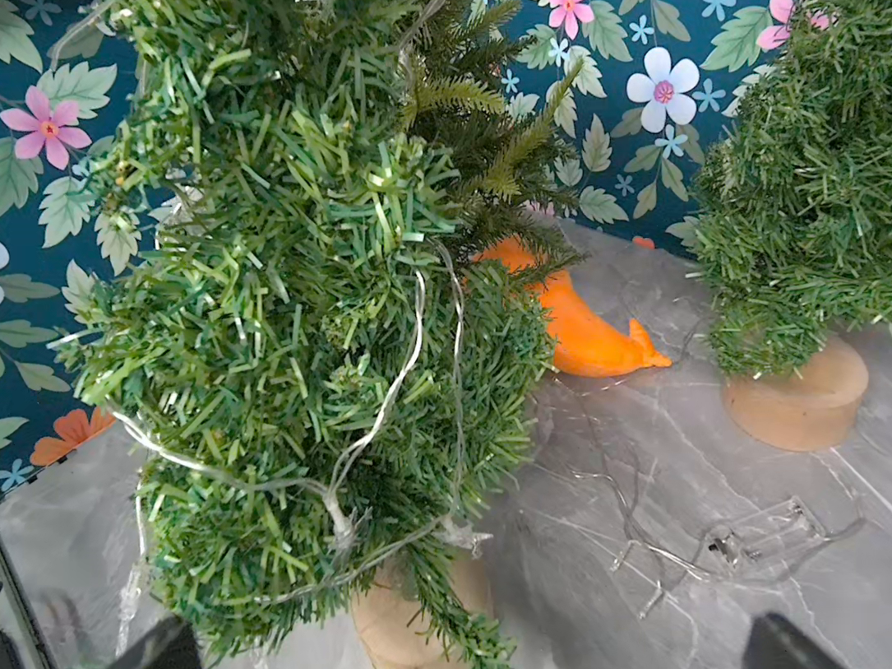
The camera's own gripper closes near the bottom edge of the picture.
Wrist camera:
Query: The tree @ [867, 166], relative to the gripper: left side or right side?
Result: Right, no doubt.
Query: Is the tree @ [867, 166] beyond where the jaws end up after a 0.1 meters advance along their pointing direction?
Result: Yes.
